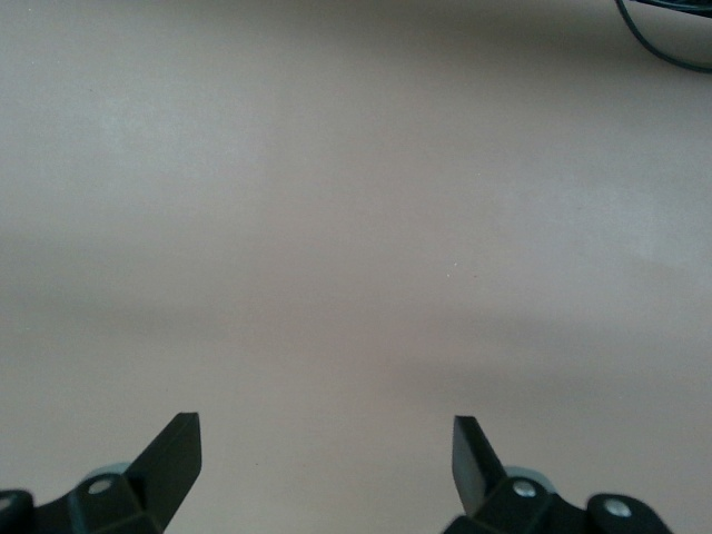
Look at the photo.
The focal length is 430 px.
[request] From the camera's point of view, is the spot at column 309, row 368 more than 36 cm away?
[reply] Yes.
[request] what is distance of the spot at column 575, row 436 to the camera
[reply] 55.9 cm.
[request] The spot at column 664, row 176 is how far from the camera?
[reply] 52.4 cm.
